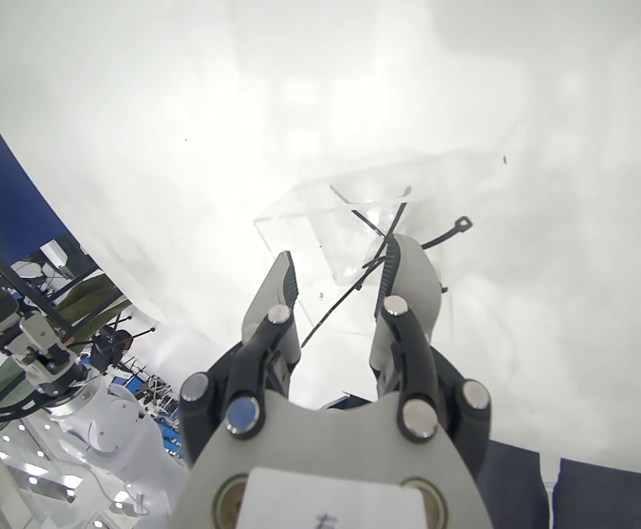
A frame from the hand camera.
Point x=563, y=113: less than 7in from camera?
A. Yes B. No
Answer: A
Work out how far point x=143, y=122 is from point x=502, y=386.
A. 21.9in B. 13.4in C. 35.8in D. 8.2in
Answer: B
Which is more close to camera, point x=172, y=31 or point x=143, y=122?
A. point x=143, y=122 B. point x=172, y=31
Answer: B
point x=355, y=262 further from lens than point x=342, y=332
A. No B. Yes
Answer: A
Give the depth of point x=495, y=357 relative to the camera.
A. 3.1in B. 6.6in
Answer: B
